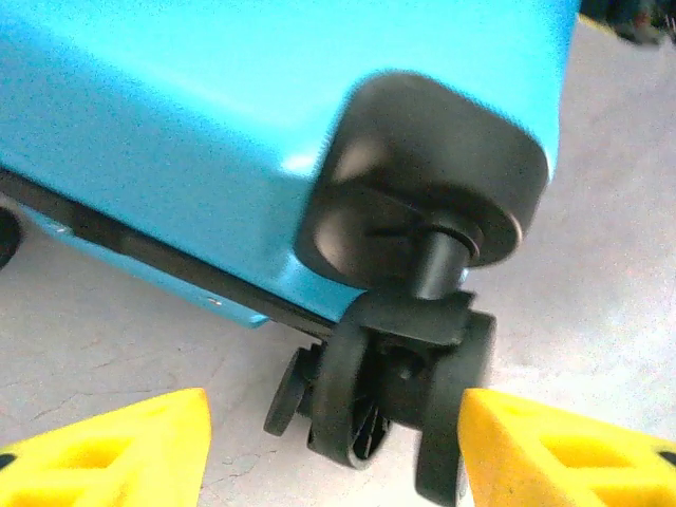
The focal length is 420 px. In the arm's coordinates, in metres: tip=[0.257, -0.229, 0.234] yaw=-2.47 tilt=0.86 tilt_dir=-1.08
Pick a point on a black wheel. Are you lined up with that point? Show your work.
Black wheel: at (349, 432)
Where the gripper would land, going straight down: (312, 414)
Error right in the image: about 0.012 m
Error up in the image: about -0.004 m
Image right, in the arm's axes = (cos(yaw), sin(yaw)) = (cos(-2.47), sin(-2.47)) = (-0.783, -0.622)
Image up, in the arm's axes = (-sin(yaw), cos(yaw)) = (0.622, -0.783)
Move = error right * image right + error up * image up = 0.012 * (-0.783, -0.622) + (-0.004) * (0.622, -0.783) = (-0.012, -0.004) m
New position = tip + move = (0.257, -0.229) + (-0.012, -0.004) = (0.245, -0.233) m
Length of the move = sqrt((-0.012)^2 + (-0.004)^2) = 0.013 m
Lined up (within 0.02 m)? 0.013 < 0.02, so yes
